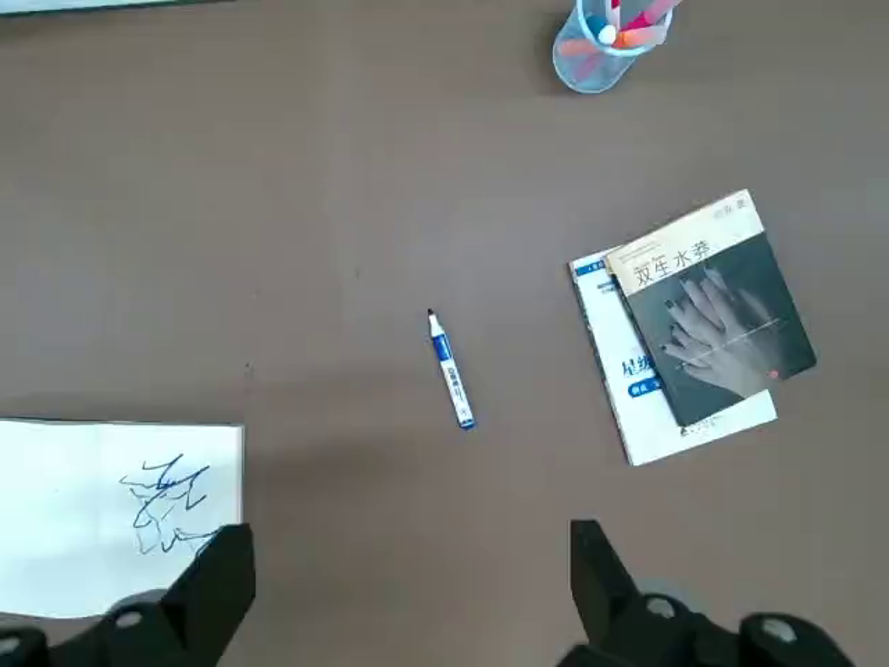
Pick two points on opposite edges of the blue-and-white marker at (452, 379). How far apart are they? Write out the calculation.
Physical span ≈ 13.6 cm
Edge pixels: (430, 309), (468, 428)
Apparent span = √((468 − 430)² + (428 − 309)²) = 125 px
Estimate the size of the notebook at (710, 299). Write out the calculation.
Physical span ≈ 20.7 cm
Edge pixels: (675, 222), (752, 393)
Apparent span = √((752 − 675)² + (393 − 222)²) = 188 px
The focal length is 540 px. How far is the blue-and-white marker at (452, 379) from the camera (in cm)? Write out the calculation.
Distance = focal length × physical span / apparent span = 540 × 13.6 / 125 = 58.8 cm
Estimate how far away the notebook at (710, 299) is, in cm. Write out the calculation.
Distance = focal length × physical span / apparent span = 540 × 20.7 / 188 = 59.5 cm
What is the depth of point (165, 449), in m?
0.581
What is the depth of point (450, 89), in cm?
58.1
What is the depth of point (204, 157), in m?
0.575
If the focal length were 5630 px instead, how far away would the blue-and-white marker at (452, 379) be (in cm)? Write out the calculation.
Distance = focal length × physical span / apparent span = 5630 × 13.6 / 125 = 612.5 cm
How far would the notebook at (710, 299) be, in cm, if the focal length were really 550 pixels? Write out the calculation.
Distance = focal length × physical span / apparent span = 550 × 20.7 / 188 = 60.6 cm
